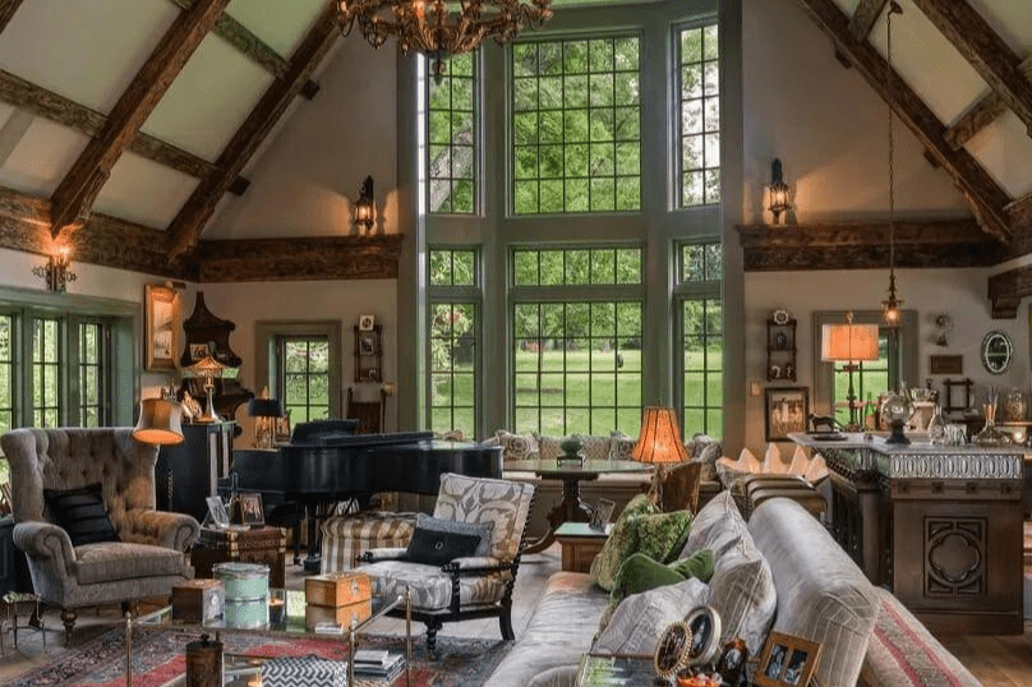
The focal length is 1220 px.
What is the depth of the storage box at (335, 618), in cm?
527.0
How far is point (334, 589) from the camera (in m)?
5.316
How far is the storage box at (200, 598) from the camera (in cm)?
527.7
